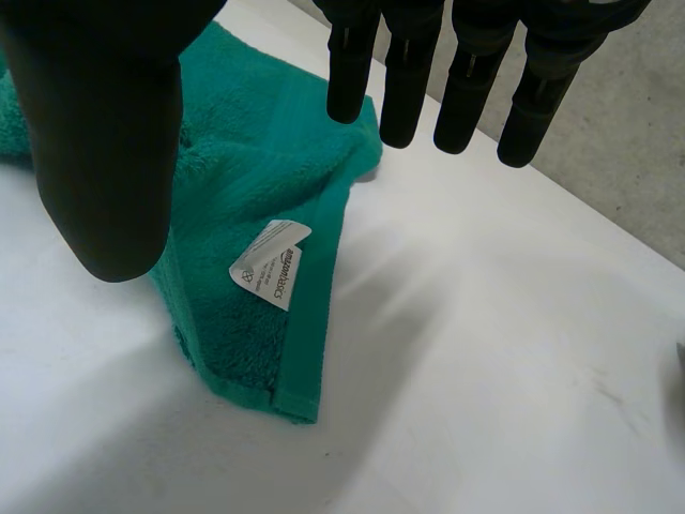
Say the depth of the point at (178, 343).
About 15.9 cm.
Need the closer of the point at (57, 444) and the point at (258, 209) to the camera.
Pretty sure it's the point at (57, 444).
What is the distance between the point at (233, 403) and the point at (57, 444), measured point to point?
Approximately 5.3 cm.
